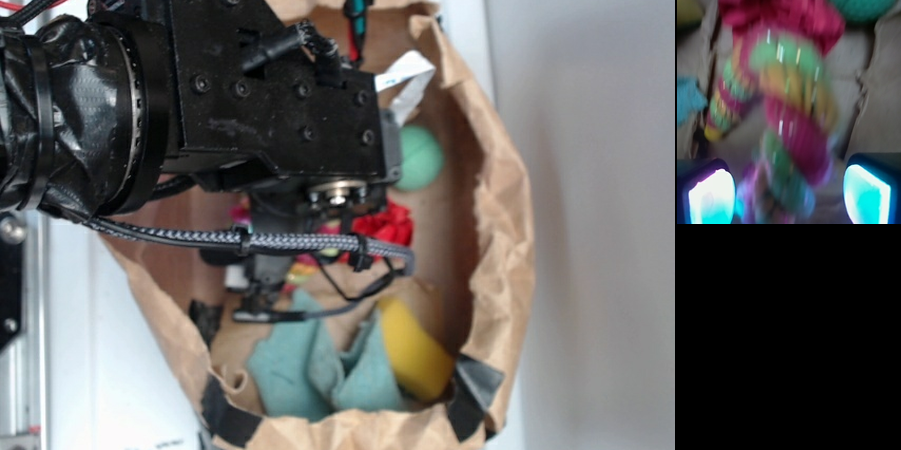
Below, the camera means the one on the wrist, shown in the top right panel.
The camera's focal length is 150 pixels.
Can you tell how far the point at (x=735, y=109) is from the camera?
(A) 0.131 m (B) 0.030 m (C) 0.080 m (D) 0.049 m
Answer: (C) 0.080 m
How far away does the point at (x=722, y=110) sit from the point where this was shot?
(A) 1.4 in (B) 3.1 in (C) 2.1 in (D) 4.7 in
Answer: (B) 3.1 in
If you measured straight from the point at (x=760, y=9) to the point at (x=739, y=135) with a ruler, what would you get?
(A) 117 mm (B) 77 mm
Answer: (B) 77 mm
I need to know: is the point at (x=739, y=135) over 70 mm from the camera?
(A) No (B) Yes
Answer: (B) Yes
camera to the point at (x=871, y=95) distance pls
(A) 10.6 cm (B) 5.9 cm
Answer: (A) 10.6 cm
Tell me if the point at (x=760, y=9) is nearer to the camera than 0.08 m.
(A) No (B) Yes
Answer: (B) Yes
